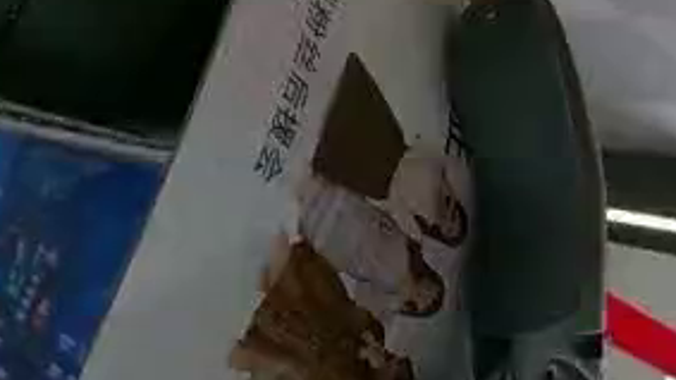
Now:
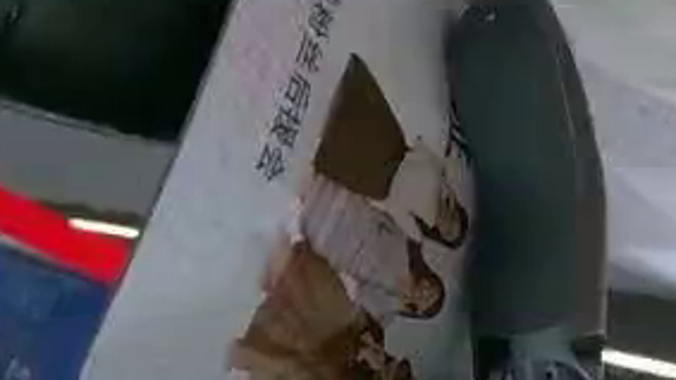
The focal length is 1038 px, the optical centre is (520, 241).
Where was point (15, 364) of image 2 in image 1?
[41, 249]
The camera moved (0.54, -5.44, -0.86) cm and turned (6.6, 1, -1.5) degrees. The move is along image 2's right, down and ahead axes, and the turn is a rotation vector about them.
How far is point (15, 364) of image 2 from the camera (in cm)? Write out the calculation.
Match in image 1: (41, 249)
Lens distortion: small
With the camera's turn undone = (41, 249) rotated by (-6.6, -1, 1.5) degrees = (14, 357)
Shift in y = 357 − 364 = -7 px, too small to triangulate
Depth ≈ 610.6 cm
